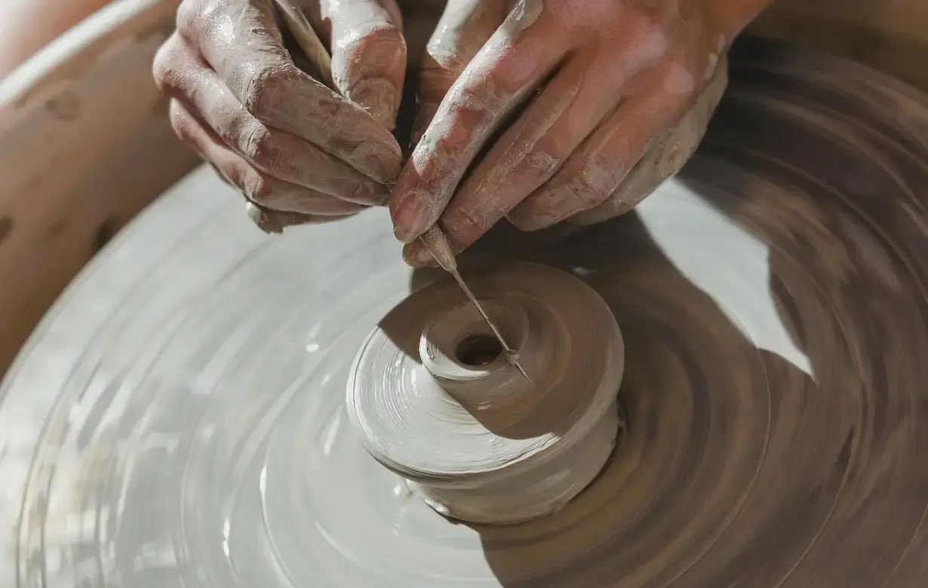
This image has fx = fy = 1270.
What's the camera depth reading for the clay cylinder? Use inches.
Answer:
13.7 inches.
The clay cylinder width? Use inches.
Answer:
3.0 inches.
